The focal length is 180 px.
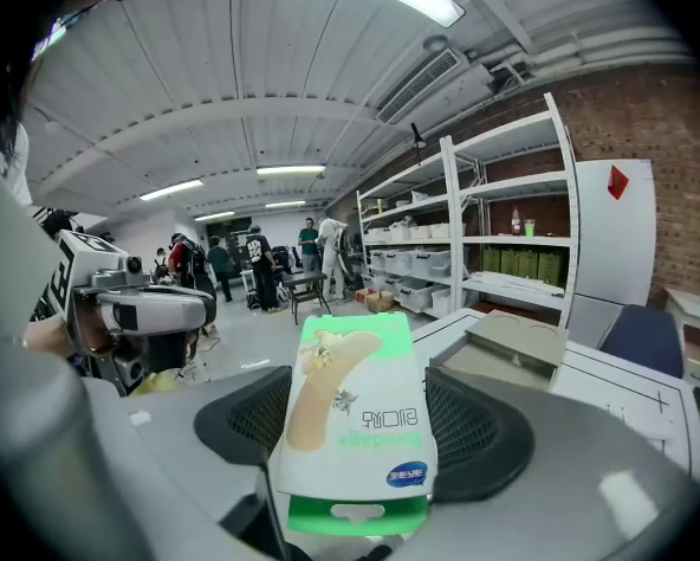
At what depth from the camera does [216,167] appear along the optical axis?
2.61m

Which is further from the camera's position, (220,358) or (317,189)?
(317,189)

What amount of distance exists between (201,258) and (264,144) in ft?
6.75

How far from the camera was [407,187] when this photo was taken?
2625mm

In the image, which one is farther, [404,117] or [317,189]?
[317,189]

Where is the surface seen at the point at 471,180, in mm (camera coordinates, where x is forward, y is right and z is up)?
(1719, 1443, 1201)

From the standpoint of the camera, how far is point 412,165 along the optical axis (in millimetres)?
2580

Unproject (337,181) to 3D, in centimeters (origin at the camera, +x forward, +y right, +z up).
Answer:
(483.6, -37.8, 288.8)

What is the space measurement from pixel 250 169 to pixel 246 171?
7.7cm

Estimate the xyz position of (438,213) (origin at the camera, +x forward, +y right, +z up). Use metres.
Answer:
(2.327, 1.268, 0.968)

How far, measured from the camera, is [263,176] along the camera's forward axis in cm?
358.2

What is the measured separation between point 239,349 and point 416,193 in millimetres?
2958

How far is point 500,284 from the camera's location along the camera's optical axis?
125.8cm

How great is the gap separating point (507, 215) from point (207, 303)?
7.692 feet

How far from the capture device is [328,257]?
10.150ft

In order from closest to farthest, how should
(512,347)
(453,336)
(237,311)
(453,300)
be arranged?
1. (512,347)
2. (453,336)
3. (453,300)
4. (237,311)

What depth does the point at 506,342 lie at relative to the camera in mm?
327

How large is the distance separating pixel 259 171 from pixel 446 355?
3.52m

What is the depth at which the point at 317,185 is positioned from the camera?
4873mm

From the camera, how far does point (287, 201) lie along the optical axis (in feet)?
16.50

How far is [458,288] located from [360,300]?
1.72 metres

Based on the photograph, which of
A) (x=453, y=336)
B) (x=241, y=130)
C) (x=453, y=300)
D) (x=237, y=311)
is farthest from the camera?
(x=237, y=311)

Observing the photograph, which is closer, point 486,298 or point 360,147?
point 486,298
